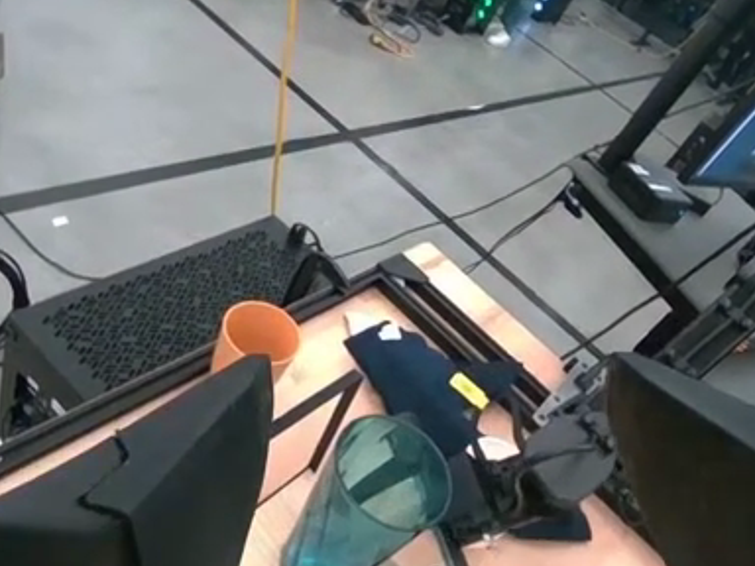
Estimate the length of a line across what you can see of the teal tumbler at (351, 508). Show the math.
Physical size ~ 8.0 cm
Edge pixels: (315, 488), (407, 540)
Apparent size = sqrt((407 - 315)**2 + (540 - 488)**2) = 106 px
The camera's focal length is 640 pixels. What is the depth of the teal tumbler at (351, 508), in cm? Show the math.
Depth = focal length * physical size / apparent size = 640 * 8.0 / 106 = 48.3 cm
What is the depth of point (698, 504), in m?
0.081
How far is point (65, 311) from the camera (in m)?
0.989
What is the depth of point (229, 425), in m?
0.084
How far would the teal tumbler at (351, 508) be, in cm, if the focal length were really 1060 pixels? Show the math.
Depth = focal length * physical size / apparent size = 1060 * 8.0 / 106 = 80.0 cm
